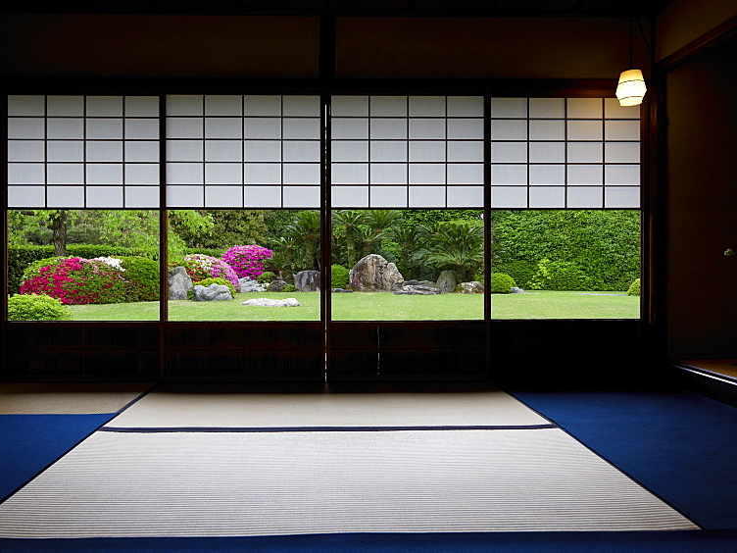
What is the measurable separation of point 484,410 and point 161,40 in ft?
12.4

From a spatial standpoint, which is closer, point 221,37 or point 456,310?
point 221,37

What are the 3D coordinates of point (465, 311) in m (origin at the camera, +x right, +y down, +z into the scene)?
(2.13, 0.77, 12.42)

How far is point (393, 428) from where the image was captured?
3290 mm

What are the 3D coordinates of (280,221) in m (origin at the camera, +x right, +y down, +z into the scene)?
(-2.02, -1.27, 12.53)

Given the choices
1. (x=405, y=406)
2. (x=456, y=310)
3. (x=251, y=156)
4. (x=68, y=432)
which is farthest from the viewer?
(x=456, y=310)

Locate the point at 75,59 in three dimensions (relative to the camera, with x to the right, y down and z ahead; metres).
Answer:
(-2.38, -1.77, 4.34)

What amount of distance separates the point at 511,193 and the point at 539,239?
344 inches

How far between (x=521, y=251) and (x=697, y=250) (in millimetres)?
8514

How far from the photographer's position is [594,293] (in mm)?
12875

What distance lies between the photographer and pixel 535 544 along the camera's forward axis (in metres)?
1.95

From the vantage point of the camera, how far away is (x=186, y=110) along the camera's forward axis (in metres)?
4.52

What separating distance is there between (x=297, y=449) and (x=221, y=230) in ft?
33.3

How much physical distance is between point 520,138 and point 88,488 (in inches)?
160

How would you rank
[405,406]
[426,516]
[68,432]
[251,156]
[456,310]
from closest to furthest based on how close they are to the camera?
[426,516], [68,432], [405,406], [251,156], [456,310]

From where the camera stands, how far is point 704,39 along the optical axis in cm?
409

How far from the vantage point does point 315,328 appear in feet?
14.9

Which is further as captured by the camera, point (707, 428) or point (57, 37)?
point (57, 37)

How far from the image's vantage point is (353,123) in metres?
4.63

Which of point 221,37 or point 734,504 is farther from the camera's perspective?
point 221,37

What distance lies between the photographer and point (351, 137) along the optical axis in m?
4.64

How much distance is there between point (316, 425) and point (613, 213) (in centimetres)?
1126

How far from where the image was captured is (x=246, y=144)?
464 centimetres
